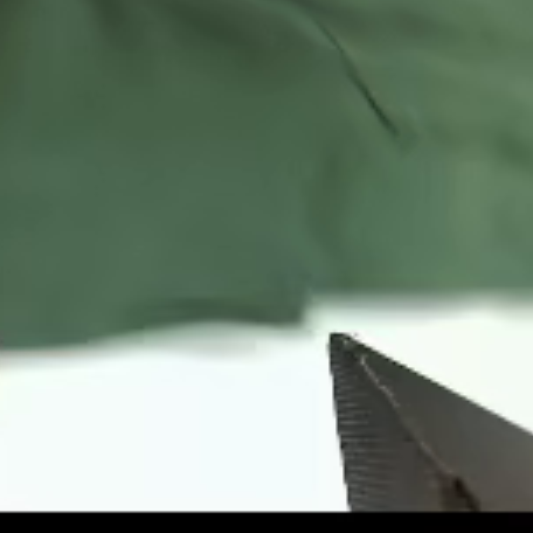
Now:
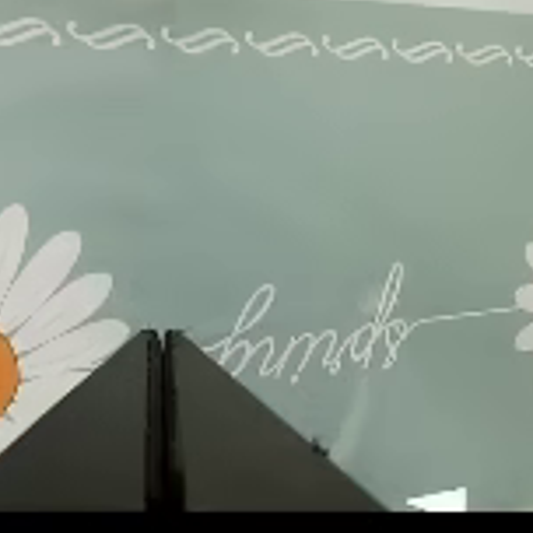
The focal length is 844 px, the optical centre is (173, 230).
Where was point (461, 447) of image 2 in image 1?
out of view
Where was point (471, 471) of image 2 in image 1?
out of view
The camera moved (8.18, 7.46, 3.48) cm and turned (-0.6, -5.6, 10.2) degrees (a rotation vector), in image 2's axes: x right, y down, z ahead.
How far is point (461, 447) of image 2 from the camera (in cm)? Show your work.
Same point in image 1: out of view, so can't triangulate
Depth by eye ≈ 38.2 cm
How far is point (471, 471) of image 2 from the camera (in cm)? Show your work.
Same point in image 1: out of view, so can't triangulate
Depth by eye ≈ 38.7 cm
